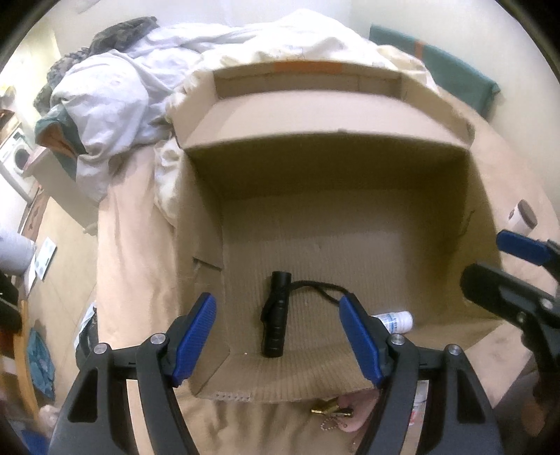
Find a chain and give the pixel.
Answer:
(323, 409)

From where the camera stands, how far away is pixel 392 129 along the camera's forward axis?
0.507 feet

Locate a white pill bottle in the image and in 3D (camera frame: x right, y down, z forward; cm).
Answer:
(393,321), at (12.1, 8.7, 18.8)

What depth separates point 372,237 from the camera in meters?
0.234

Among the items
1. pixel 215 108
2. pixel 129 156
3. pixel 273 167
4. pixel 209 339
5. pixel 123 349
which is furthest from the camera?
pixel 129 156

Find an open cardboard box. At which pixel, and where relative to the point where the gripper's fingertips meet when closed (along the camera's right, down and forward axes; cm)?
[350, 164], offset (7.0, -10.5, 5.9)

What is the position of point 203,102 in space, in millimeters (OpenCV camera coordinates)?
(-85, -155, 202)

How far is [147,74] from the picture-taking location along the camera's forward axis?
1.075 feet

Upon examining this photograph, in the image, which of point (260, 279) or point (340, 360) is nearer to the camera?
point (340, 360)

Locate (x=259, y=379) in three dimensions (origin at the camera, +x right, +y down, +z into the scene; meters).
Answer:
(-0.014, 0.109, 0.140)

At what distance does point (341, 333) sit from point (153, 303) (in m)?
0.221

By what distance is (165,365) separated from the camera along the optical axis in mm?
61

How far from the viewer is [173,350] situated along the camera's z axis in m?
0.066

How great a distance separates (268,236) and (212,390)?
16.5 centimetres

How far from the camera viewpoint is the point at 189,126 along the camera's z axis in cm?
16.5

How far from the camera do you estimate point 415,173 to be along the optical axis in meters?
0.205

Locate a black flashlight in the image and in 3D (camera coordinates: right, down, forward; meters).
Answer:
[276,315], at (-0.001, 0.075, 0.200)

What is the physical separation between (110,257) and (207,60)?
376 mm

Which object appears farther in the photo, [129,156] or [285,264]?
[129,156]

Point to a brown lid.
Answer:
(523,215)

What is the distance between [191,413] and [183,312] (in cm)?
15.0

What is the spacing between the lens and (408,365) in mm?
56
